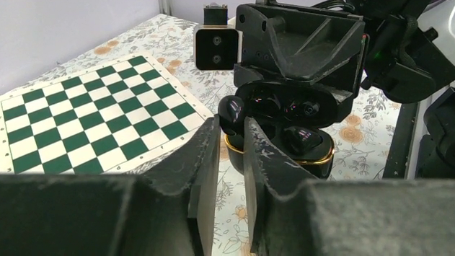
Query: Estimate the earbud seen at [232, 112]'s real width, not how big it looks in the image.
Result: Looks like 1.2 cm.
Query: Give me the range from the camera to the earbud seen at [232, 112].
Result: Somewhere near 13.9 cm.
